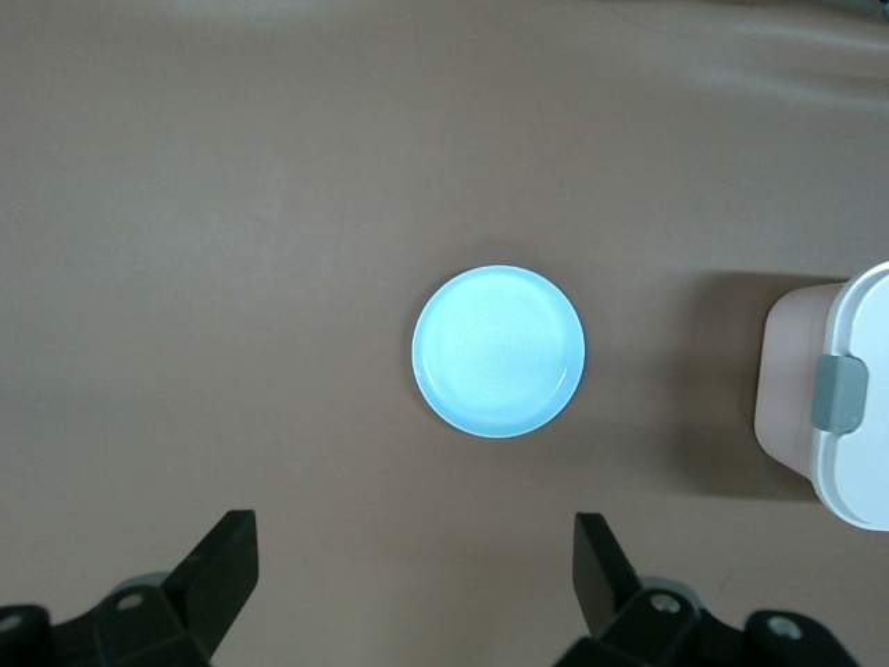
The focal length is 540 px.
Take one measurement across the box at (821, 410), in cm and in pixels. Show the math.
Physical span ≈ 20.3 cm
Edges: (821, 286), (821, 499)
Apparent span = 499 − 286 = 213 px
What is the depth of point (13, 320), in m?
0.577
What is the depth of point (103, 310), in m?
0.579
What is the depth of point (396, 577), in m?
0.614
